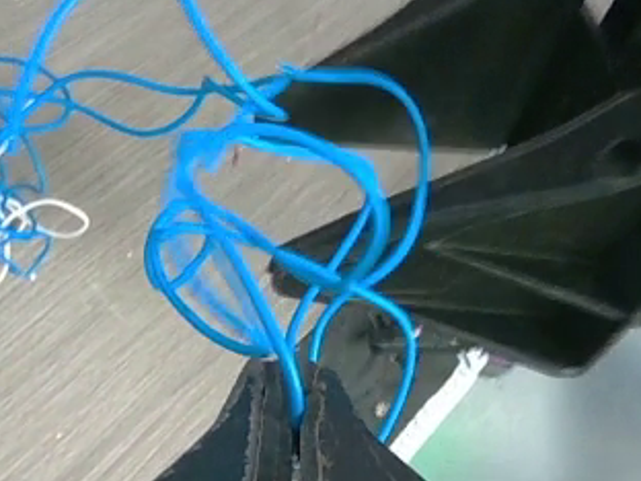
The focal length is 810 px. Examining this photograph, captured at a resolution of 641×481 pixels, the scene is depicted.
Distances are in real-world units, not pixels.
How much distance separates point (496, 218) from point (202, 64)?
280mm

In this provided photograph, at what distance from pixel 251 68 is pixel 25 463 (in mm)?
231

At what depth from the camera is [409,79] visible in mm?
219

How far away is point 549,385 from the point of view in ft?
2.097

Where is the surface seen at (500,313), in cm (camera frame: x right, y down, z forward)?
(4.4, 1.8, 19.9)

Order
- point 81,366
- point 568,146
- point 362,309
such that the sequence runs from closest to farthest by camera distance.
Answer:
point 568,146 → point 81,366 → point 362,309

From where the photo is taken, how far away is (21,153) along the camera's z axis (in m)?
0.361

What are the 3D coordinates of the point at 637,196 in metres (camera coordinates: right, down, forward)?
(0.068, -0.009, 0.173)

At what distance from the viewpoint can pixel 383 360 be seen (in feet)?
1.684

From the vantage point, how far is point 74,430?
38.5 centimetres

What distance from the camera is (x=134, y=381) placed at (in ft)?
1.326

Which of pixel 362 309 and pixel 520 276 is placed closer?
pixel 520 276

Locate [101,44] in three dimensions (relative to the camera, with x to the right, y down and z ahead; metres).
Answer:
(-0.103, -0.092, 0.383)

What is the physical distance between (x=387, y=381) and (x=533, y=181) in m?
0.368

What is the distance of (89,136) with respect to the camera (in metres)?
0.381

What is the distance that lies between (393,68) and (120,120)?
0.211 m

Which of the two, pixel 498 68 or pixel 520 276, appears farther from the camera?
pixel 498 68

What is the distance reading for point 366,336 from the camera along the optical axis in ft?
1.657

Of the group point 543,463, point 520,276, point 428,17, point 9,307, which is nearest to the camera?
point 520,276

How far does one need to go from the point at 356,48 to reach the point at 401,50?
0.038 feet

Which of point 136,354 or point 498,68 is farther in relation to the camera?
point 136,354

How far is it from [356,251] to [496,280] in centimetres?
3.6

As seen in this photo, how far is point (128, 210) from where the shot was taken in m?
0.396
